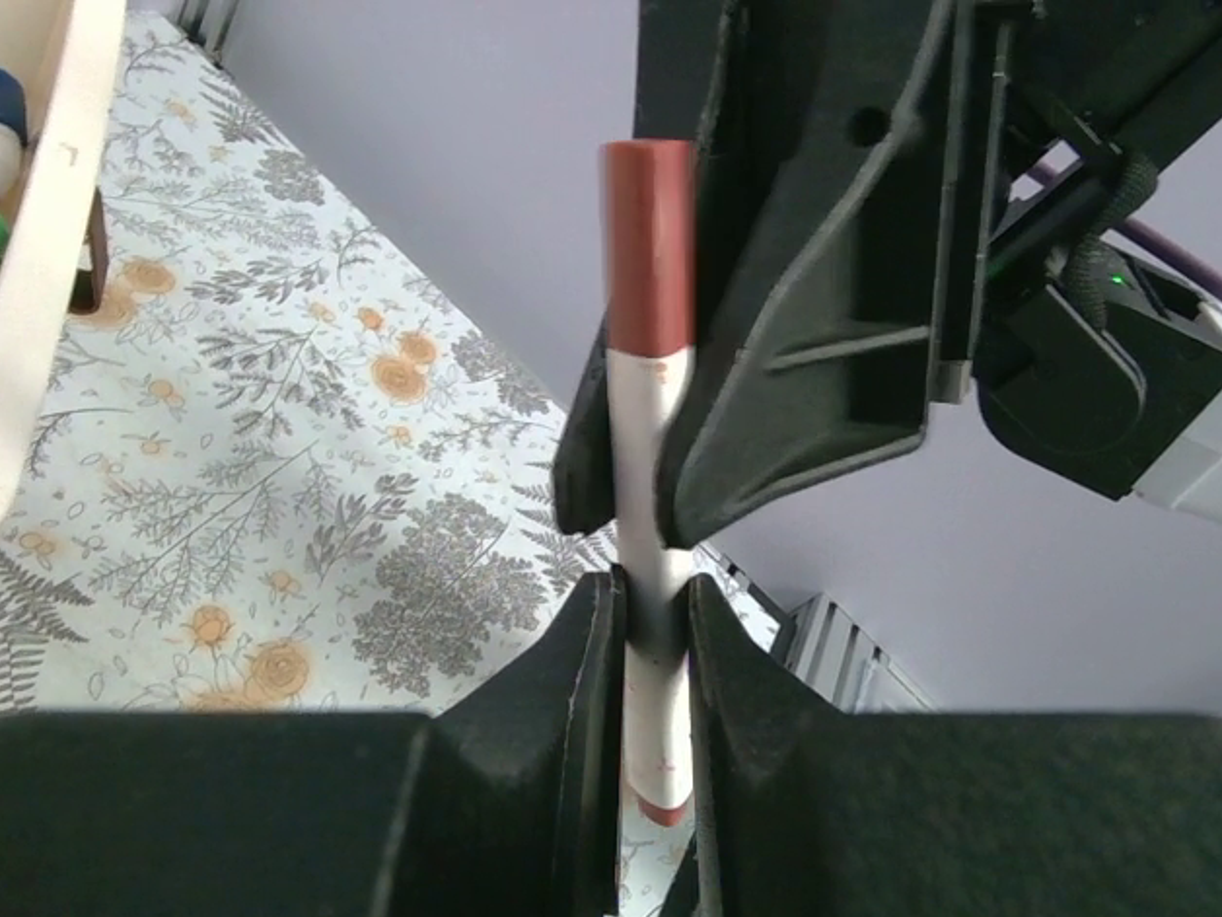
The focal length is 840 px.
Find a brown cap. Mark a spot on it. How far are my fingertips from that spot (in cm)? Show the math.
Where the fingertips would meet: pixel (653, 582), depth ~ 14.9 cm
Brown cap: pixel (646, 166), depth ~ 11.9 cm
Forward = object depth - fingertip depth = 11.9 - 14.9 = -3.0 cm
Right of the fingertips ~ 0.0 cm
Down from the fingertips ~ -6.3 cm
Straight-line distance = sqrt(forward**2 + right**2 + down**2) = sqrt((-3.0)**2 + 0.0**2 + (-6.3)**2) = 7.0 cm
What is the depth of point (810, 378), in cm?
15.4
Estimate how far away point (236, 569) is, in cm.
43.0
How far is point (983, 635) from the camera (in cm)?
74.5
